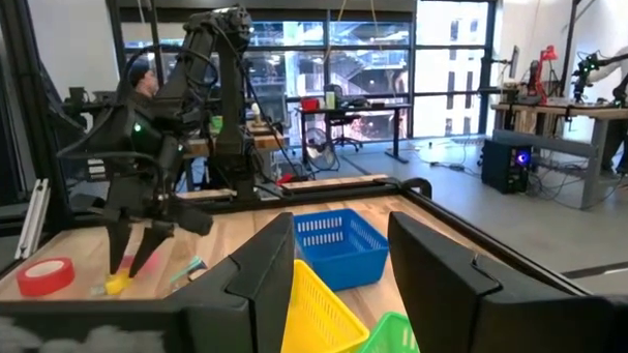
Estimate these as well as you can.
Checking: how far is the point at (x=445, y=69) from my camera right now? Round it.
457 cm

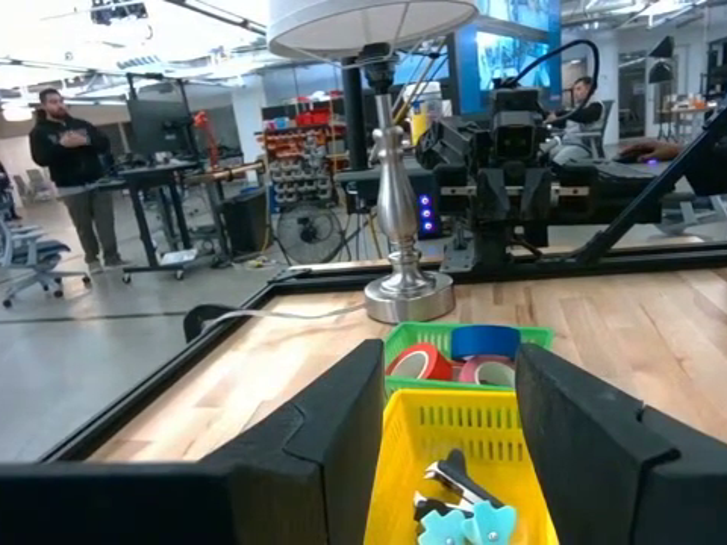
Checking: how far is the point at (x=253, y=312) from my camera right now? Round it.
60 cm

